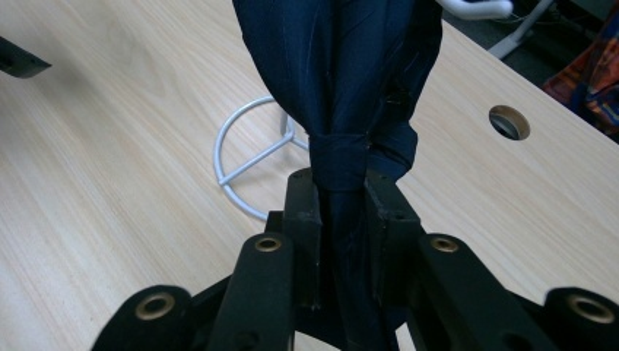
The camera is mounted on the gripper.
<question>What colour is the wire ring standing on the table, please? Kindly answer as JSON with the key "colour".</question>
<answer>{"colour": "white"}</answer>
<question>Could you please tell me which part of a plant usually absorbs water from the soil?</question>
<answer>The roots.</answer>
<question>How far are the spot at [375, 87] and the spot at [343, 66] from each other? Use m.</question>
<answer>About 0.010 m.</answer>
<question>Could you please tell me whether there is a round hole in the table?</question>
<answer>Yes, there is.</answer>
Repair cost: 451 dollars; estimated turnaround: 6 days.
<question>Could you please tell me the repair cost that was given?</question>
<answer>The repair cost is 451 dollars.</answer>
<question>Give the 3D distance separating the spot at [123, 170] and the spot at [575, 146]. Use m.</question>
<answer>About 0.466 m.</answer>
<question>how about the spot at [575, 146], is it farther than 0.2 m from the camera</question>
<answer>Yes.</answer>
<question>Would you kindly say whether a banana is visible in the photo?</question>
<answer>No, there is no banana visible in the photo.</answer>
